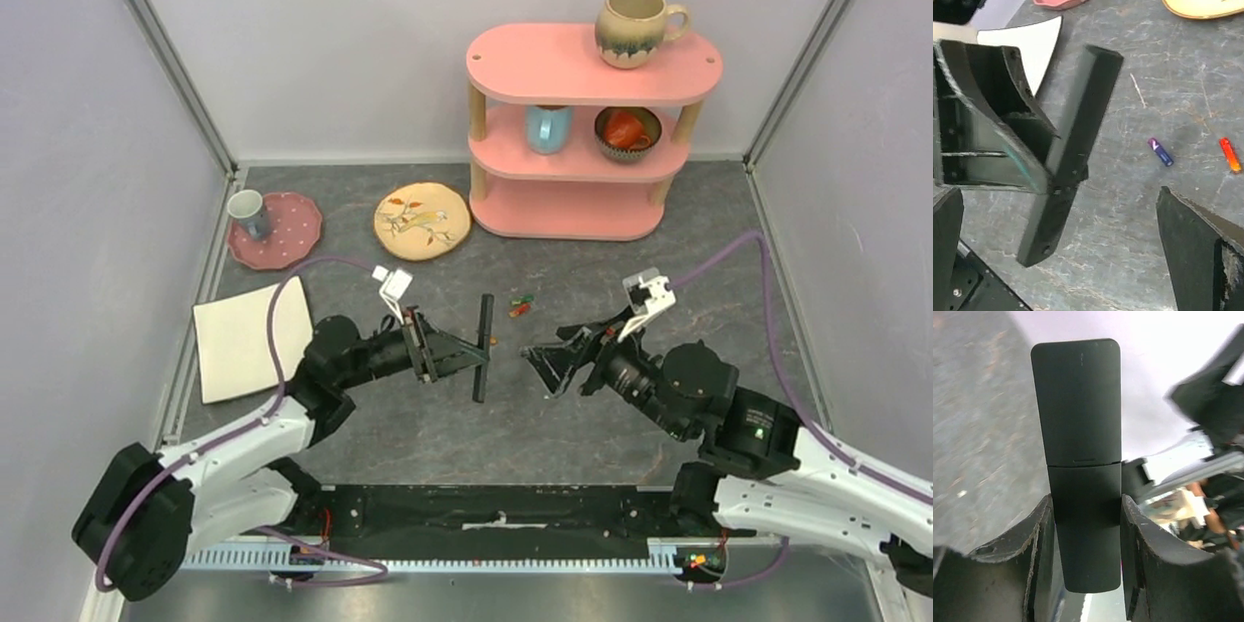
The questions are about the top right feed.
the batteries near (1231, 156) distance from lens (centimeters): 43.2
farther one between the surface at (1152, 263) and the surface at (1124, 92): surface at (1124, 92)
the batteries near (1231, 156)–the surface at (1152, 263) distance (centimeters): 14.2
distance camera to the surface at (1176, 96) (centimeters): 51.3
